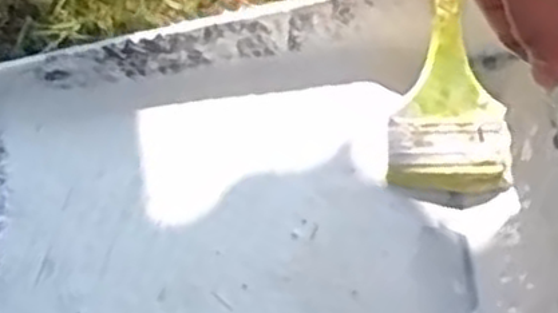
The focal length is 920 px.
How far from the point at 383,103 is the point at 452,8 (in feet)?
0.229

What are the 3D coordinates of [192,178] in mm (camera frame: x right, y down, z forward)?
(-50, 13, 551)

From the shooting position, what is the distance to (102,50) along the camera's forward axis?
1.884 ft

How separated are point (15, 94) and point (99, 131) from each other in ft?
0.190

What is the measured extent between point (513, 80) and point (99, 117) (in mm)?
258

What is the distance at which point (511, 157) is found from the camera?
0.542m

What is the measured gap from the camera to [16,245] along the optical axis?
0.548 m

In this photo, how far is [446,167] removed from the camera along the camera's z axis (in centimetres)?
51.7

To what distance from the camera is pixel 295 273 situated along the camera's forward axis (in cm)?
50.1

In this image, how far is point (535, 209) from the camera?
20.36 inches

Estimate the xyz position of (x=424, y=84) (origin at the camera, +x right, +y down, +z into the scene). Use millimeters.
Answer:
(82, -40, 514)

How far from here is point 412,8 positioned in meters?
0.546

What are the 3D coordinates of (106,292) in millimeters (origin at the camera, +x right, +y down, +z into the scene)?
(-95, 76, 521)

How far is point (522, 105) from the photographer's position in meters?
0.558

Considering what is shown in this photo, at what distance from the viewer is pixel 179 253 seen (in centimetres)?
52.4

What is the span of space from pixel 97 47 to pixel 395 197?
202 millimetres

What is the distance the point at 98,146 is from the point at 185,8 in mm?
122
